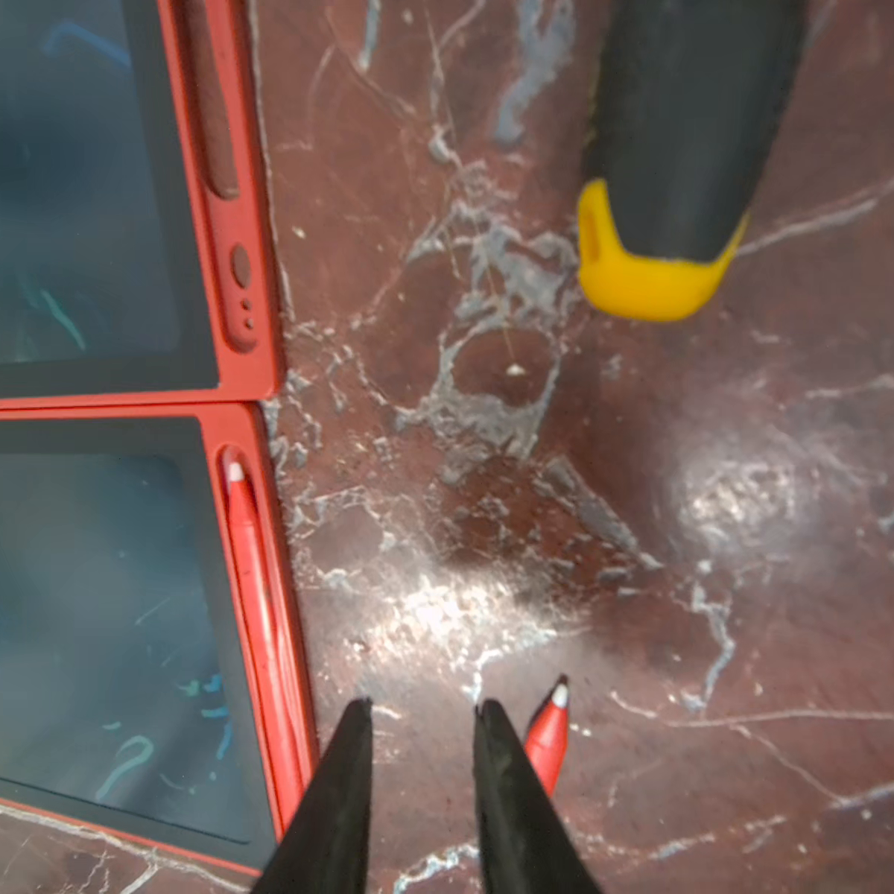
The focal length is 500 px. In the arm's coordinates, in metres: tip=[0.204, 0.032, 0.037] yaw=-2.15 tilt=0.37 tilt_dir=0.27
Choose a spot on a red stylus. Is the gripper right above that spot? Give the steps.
Red stylus: pixel (548, 731)
Spot straight below the gripper: (457, 633)
Error right in the image ≈ 0.023 m
Error up in the image ≈ -0.019 m
Image right, in the arm's axes = (cos(yaw), sin(yaw)) = (cos(-2.15), sin(-2.15)) = (-0.547, -0.837)
Image up, in the arm's axes = (-sin(yaw), cos(yaw)) = (0.837, -0.547)
Move = error right × image right + error up × image up = 0.023 × (-0.547, -0.837) + (-0.019) × (0.837, -0.547) = (-0.028, -0.009) m
Goal = tip + move = (0.204, 0.032) + (-0.028, -0.009) = (0.176, 0.023) m
Distance to move = √((-0.028)² + (-0.009)²) = 0.029 m
Lined up (within 0.02 m)? 0.029 ≥ 0.02, so no
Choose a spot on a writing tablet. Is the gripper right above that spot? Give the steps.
Writing tablet: pixel (7, 553)
Spot straight below the gripper: (457, 633)
Error right in the image ≈ -0.145 m
Error up in the image ≈ 0.002 m
Image right, in the arm's axes = (cos(yaw), sin(yaw)) = (cos(-2.15), sin(-2.15)) = (-0.547, -0.837)
Image up, in the arm's axes = (-sin(yaw), cos(yaw)) = (0.837, -0.547)
Move = error right × image right + error up × image up = -0.145 × (-0.547, -0.837) + 0.002 × (0.837, -0.547) = (0.081, 0.120) m
Goal = tip + move = (0.204, 0.032) + (0.081, 0.120) = (0.285, 0.152) m
Distance to move = √(0.081² + 0.120²) = 0.145 m
Lined up (within 0.02 m)? 0.145 ≥ 0.02, so no
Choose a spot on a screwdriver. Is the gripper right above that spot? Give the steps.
Screwdriver: pixel (697, 60)
Spot straight below the gripper: (457, 633)
Error right in the image ≈ 0.036 m
Error up in the image ≈ 0.101 m
Image right, in the arm's axes = (cos(yaw), sin(yaw)) = (cos(-2.15), sin(-2.15)) = (-0.547, -0.837)
Image up, in the arm's axes = (-sin(yaw), cos(yaw)) = (0.837, -0.547)
Move = error right × image right + error up × image up = 0.036 × (-0.547, -0.837) + 0.101 × (0.837, -0.547) = (0.065, -0.085) m
Goal = tip + move = (0.204, 0.032) + (0.065, -0.085) = (0.269, -0.053) m
Distance to move = √(0.065² + (-0.085)²) = 0.107 m
Lined up (within 0.02 m)? 0.107 ≥ 0.02, so no
